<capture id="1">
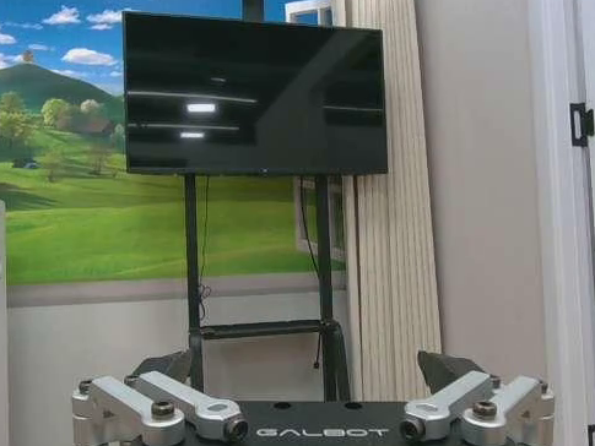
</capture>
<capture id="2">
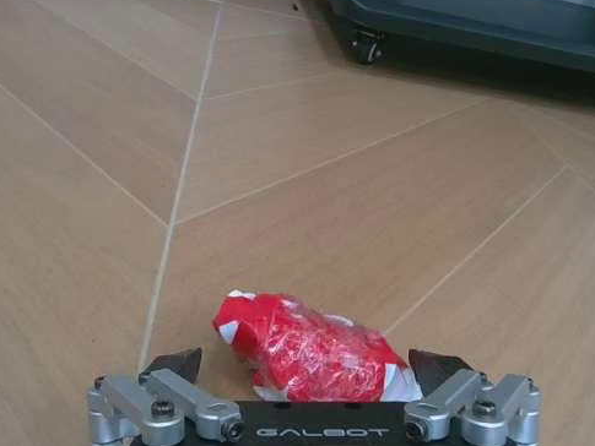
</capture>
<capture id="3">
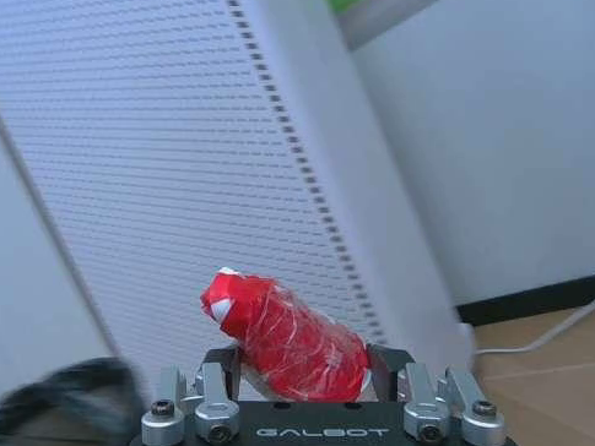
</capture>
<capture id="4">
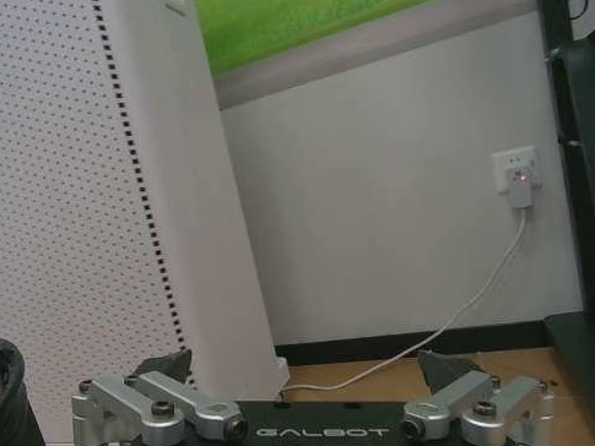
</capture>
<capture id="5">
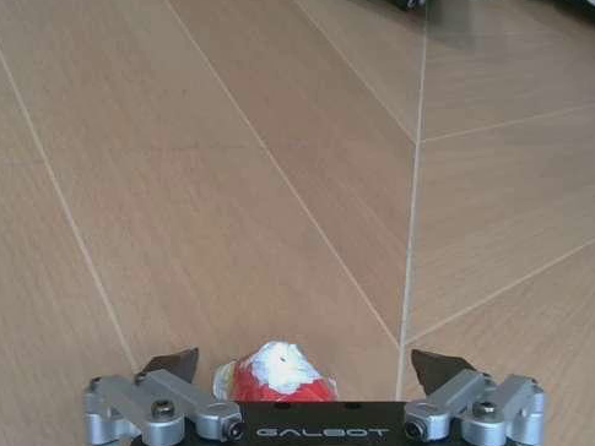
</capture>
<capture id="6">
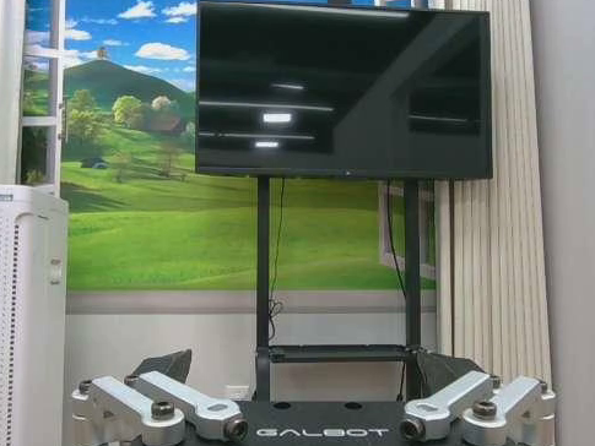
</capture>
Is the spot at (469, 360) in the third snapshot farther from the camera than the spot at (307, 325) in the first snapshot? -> nope
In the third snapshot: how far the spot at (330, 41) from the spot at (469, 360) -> 60 centimeters
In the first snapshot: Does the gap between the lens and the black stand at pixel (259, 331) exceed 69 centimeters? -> yep
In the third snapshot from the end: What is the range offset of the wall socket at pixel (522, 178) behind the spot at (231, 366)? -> 18 centimeters
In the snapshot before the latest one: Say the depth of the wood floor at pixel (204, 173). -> 31 centimeters
